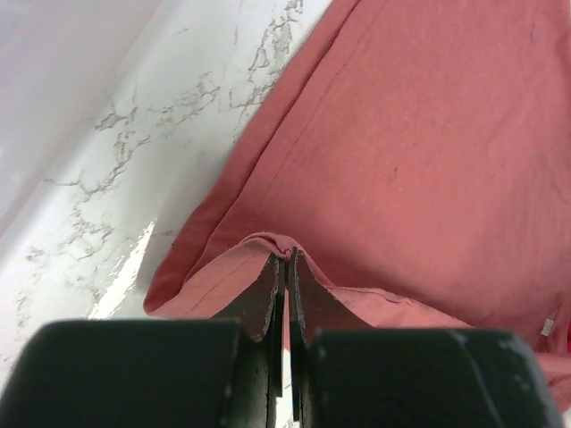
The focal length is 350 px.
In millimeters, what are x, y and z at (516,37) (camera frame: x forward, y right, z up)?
(288, 193, 147)

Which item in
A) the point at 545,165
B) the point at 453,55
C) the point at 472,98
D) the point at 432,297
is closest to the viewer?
the point at 453,55

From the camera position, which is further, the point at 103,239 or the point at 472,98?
the point at 472,98

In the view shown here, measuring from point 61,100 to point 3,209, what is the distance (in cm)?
5.2

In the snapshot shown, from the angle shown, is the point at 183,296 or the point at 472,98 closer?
the point at 183,296

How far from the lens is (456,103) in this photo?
10.77 inches

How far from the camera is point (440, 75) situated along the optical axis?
0.256 meters

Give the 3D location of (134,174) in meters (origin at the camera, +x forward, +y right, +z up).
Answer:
(0.170, -0.073, 0.019)

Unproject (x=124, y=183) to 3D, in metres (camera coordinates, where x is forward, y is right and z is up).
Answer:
(0.169, -0.077, 0.015)

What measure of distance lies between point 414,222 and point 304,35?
0.573 ft

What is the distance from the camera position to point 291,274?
11.4 cm

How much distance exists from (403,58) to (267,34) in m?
0.102

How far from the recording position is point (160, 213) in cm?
18.2

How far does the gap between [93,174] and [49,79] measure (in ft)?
0.137

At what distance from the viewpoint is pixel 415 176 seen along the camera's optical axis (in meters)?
0.275

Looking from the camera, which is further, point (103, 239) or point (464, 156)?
point (464, 156)

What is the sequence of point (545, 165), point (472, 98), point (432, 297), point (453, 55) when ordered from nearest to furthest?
point (453, 55) → point (472, 98) → point (432, 297) → point (545, 165)

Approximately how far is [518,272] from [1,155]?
1.671ft

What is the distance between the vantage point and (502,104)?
1.002 feet

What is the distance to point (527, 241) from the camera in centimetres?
41.6

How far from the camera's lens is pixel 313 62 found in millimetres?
201

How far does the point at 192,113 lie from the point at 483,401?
0.172 meters

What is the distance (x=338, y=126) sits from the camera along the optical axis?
22.2 cm
